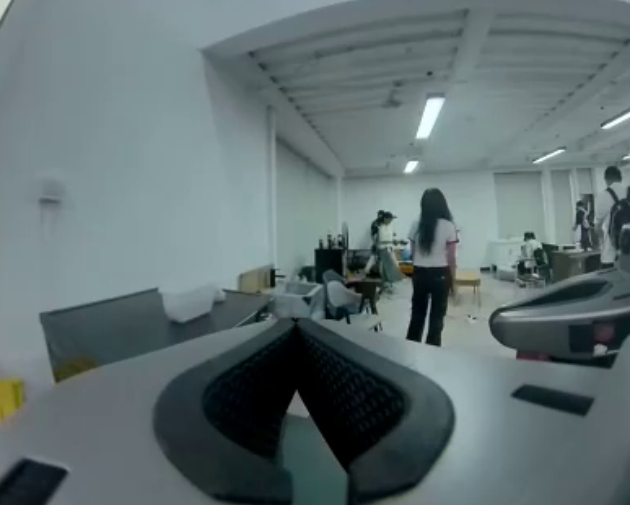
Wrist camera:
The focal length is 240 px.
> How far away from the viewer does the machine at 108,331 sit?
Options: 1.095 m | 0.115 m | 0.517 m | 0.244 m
0.517 m
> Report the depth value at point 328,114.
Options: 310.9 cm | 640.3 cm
310.9 cm
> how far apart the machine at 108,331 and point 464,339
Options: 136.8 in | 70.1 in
136.8 in
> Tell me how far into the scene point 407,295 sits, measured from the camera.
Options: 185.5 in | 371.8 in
185.5 in
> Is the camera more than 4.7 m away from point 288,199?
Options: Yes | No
No
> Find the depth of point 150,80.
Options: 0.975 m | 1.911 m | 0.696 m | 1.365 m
0.975 m
